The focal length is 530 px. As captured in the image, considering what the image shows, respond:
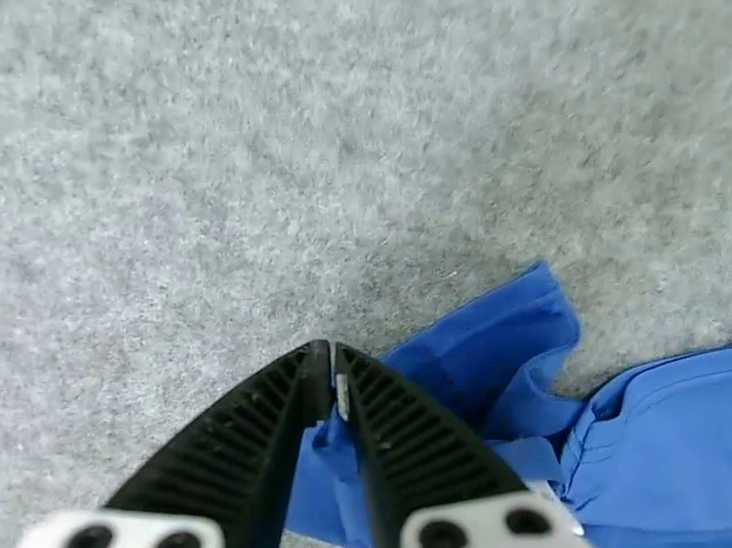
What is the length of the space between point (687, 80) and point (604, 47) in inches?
1.46

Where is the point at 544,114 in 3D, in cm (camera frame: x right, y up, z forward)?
(6.8, 6.0, 20.5)

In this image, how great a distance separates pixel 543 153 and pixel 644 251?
6.3 centimetres

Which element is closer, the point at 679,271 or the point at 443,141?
the point at 443,141

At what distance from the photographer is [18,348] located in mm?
207

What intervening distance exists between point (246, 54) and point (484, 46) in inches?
3.35

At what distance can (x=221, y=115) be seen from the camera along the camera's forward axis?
191 mm

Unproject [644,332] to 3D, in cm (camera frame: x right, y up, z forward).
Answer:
(12.1, -2.5, 23.8)

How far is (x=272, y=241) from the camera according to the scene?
0.21 metres

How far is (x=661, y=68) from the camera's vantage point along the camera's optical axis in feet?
0.67

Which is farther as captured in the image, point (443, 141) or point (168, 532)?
point (443, 141)

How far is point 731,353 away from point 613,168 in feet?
0.32

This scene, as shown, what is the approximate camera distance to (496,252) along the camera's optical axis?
220 millimetres

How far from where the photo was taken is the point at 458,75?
0.20m

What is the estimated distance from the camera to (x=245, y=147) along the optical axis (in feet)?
0.64

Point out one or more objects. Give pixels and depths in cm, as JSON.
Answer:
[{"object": "fabric", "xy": [496, 369], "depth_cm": 21.3}]

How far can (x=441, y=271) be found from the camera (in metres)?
0.22

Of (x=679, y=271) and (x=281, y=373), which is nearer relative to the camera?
(x=281, y=373)
